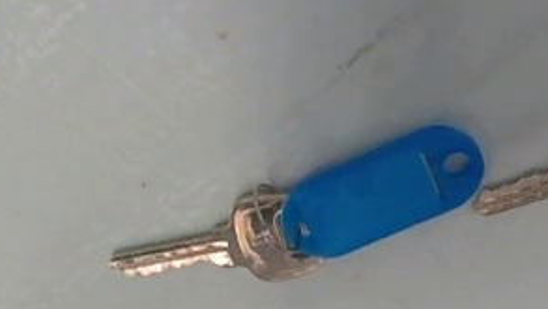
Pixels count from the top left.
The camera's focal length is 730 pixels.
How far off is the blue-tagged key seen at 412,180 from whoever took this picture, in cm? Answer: 16.6
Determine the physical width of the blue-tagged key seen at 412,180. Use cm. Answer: 2.0
